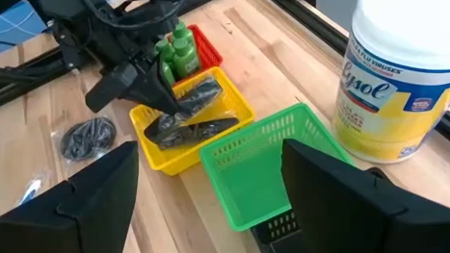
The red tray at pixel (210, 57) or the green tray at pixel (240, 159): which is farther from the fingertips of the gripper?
red tray
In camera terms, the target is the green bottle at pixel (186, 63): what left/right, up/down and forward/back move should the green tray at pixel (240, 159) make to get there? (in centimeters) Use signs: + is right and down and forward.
(-7, -14, 5)
